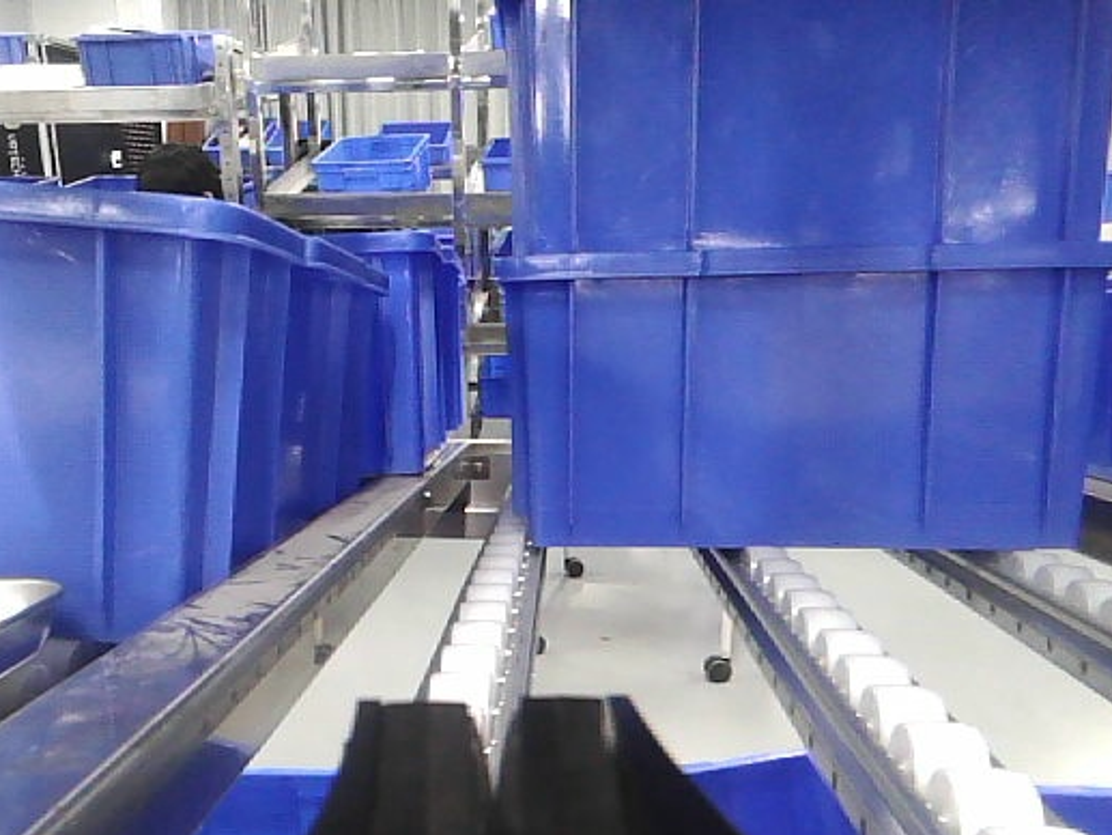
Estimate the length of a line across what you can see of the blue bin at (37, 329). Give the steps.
Actual span ≈ 14.1 cm
Opposite edges: (18, 575), (48, 191)
Span in pixels = √((48 − 18)² + (575 − 191)²) = 385 px
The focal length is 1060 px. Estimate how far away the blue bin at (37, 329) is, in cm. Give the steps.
Distance = focal length × actual span ÷ span in pixels = 1060 × 14.1 ÷ 385 = 38.8 cm
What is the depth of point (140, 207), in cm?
36.7
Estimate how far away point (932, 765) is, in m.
0.315
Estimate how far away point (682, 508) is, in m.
0.609
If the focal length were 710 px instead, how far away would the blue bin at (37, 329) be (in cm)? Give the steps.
Distance = focal length × actual span ÷ span in pixels = 710 × 14.1 ÷ 385 = 26.0 cm
